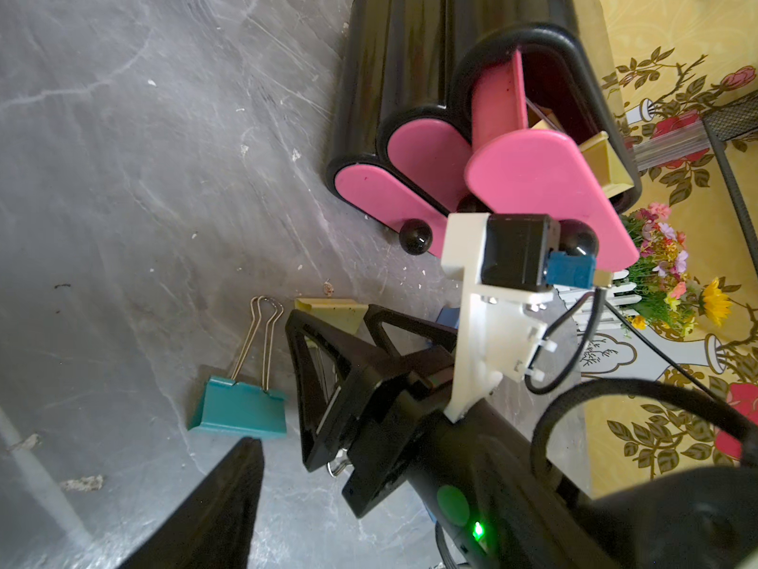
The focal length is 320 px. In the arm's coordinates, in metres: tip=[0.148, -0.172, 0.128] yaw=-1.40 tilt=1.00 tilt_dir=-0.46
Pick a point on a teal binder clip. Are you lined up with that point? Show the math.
Teal binder clip: pixel (239, 403)
Where the gripper would land, going straight down: (228, 418)
Gap right in the image ≈ 0.007 m
Gap up in the image ≈ 0.007 m
Image right, in the arm's axes = (cos(yaw), sin(yaw)) = (cos(-1.40), sin(-1.40)) = (0.170, -0.985)
Image up, in the arm's axes = (-sin(yaw), cos(yaw)) = (0.985, 0.170)
Move = gap right × image right + gap up × image up = 0.007 × (0.170, -0.985) + 0.007 × (0.985, 0.170) = (0.008, -0.006) m
Target = tip + move = (0.148, -0.172) + (0.008, -0.006) = (0.156, -0.178) m
Distance to move = √(0.008² + (-0.006)²) = 0.010 m
Lined up (within 0.02 m)? 0.010 < 0.02, so yes
